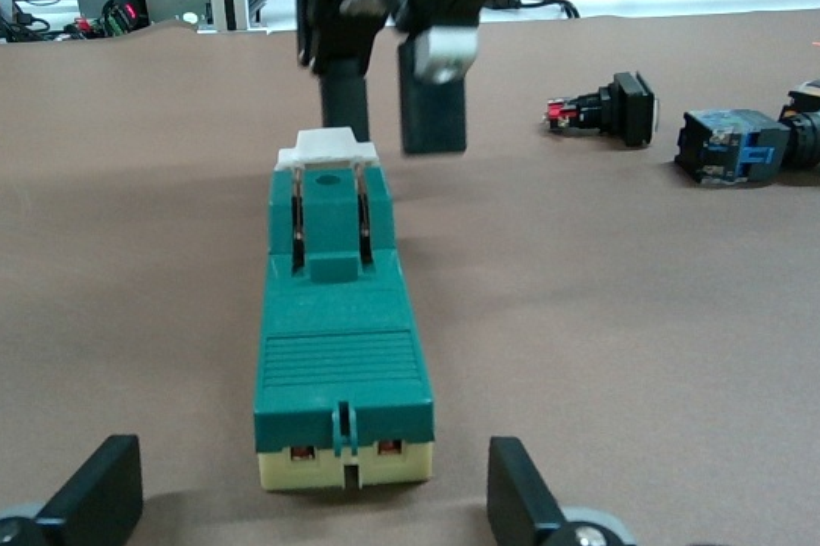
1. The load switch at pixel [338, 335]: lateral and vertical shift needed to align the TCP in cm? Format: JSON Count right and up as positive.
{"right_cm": 0.7, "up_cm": 3.9}
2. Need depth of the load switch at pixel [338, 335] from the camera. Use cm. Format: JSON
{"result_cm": 15.9}
